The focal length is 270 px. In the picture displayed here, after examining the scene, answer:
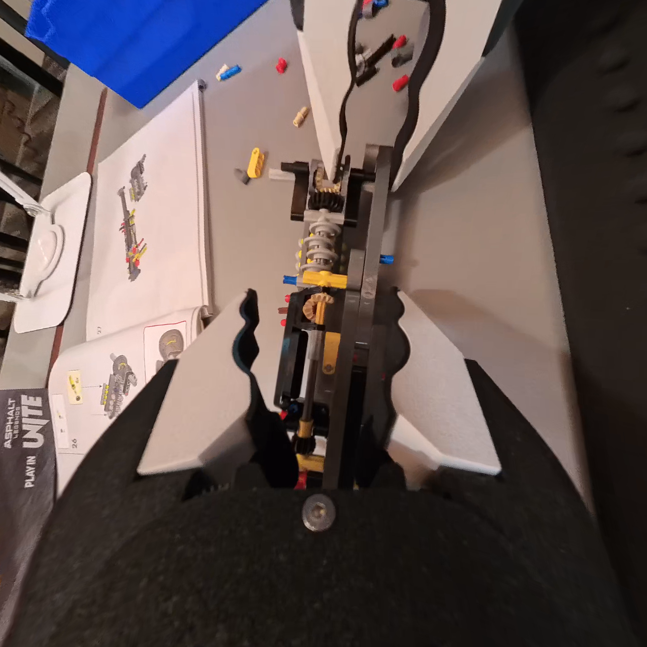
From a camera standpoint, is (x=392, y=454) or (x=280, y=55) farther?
(x=280, y=55)

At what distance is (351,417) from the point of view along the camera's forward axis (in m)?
0.14

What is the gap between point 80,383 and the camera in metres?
0.26

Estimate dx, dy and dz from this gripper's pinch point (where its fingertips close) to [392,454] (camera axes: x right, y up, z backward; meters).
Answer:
(0.019, -0.050, 0.079)

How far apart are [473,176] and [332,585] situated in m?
0.19

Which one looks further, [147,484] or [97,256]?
[97,256]

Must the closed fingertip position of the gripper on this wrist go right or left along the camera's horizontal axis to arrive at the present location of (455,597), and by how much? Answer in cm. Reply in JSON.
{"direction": "right", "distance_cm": 2.0}

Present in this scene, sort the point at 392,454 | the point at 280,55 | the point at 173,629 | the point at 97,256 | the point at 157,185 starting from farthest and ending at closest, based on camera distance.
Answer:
the point at 97,256
the point at 157,185
the point at 280,55
the point at 392,454
the point at 173,629

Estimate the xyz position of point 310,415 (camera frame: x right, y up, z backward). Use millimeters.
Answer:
(-7, -48, -143)

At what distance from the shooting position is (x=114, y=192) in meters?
0.34

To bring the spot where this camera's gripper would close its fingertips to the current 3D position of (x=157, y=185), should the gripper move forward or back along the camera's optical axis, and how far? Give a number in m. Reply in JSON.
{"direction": "forward", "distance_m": 0.148}

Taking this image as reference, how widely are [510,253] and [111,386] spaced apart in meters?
0.33

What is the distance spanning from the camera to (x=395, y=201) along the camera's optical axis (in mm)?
175

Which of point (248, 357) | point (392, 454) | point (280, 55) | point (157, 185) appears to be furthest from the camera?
point (157, 185)

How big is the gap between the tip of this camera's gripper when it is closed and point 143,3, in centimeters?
35.7

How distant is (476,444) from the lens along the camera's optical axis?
0.214 ft

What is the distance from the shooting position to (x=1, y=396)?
280 millimetres

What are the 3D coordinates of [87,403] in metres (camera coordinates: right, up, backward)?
(-0.227, -0.077, -0.261)

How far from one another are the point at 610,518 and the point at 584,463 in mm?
19

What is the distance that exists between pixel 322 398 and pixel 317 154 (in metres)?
0.18

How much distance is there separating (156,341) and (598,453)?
28.9cm

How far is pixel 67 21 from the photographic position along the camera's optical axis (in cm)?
26.3

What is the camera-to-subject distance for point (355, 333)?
14.3 centimetres

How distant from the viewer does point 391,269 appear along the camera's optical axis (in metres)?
0.17

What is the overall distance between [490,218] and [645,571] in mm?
155

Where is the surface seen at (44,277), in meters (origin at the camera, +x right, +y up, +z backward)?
(-0.396, 0.066, -0.385)

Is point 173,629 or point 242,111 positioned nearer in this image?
point 173,629
